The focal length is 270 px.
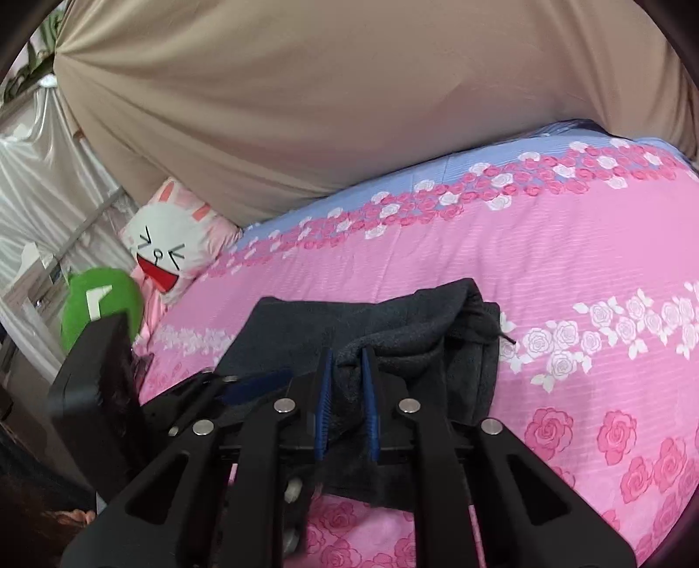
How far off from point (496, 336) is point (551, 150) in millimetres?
349

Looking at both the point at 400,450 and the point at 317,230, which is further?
the point at 317,230

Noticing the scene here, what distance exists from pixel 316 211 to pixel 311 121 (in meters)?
0.240

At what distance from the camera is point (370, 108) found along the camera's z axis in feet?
1.103

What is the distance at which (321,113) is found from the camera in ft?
1.196

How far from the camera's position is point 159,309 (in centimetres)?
75.0

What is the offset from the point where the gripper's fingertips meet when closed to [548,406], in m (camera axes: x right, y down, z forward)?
(0.150, 0.054, 0.016)

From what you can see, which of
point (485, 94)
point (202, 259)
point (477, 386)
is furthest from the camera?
point (202, 259)

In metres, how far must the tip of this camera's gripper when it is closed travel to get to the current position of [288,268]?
0.376

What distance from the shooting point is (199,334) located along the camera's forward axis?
50.1cm

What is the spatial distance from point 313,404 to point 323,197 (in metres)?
0.602

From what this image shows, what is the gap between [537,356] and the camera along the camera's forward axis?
171mm

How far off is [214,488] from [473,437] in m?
0.075

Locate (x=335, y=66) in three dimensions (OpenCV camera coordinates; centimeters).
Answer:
(-1.7, -30.3, 28.2)

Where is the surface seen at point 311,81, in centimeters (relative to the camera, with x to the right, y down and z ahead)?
(-5.3, -30.1, 31.1)

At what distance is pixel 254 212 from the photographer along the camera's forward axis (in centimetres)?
74.4

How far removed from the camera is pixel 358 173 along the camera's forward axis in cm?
50.0

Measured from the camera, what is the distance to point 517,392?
16.8 centimetres

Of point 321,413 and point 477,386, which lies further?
point 477,386

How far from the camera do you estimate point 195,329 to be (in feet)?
1.746

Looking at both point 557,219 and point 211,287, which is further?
point 211,287

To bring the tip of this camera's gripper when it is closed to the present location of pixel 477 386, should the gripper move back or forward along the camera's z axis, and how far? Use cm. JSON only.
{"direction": "forward", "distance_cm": 4.2}

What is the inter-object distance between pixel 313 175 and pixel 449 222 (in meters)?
0.325

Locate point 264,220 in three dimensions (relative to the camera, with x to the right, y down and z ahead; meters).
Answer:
(-0.251, -0.198, 0.776)

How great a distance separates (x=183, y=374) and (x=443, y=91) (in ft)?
2.104

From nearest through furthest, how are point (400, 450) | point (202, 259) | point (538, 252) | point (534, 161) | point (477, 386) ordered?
point (400, 450), point (477, 386), point (538, 252), point (534, 161), point (202, 259)

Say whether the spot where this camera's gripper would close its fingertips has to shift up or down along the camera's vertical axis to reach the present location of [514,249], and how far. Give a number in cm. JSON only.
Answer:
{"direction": "up", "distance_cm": 7.6}
